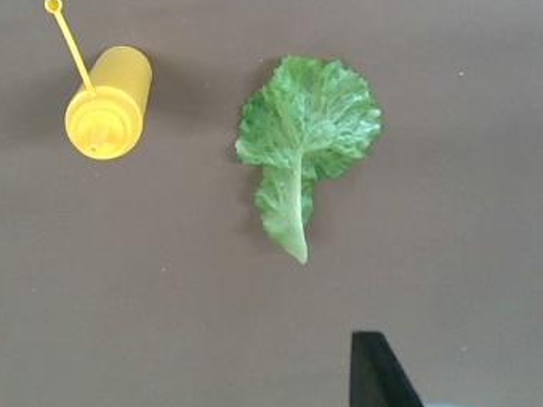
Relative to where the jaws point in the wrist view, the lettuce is two centimetres up.
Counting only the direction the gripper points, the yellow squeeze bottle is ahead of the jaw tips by twenty-one centimetres.
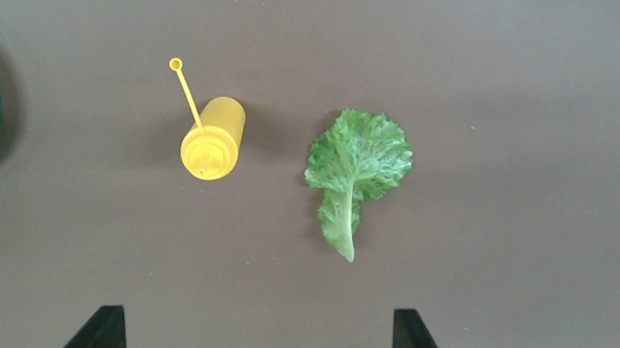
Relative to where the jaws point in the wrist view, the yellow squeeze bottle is four centimetres up.
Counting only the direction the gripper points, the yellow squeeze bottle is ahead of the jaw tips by twenty-one centimetres.
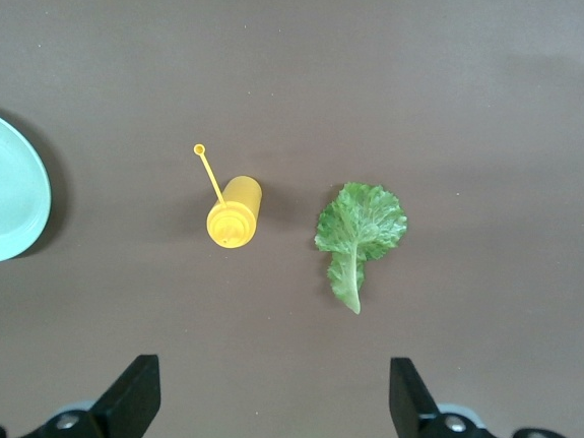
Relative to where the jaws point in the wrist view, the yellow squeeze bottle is four centimetres up.
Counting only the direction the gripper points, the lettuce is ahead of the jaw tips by thirty-five centimetres.
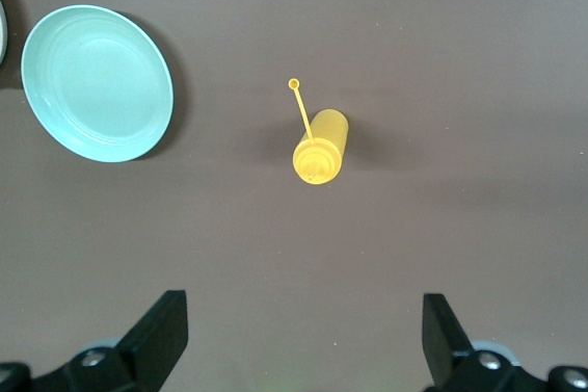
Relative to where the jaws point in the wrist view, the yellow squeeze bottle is four centimetres up.
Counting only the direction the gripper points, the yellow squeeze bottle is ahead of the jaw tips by twenty-two centimetres.
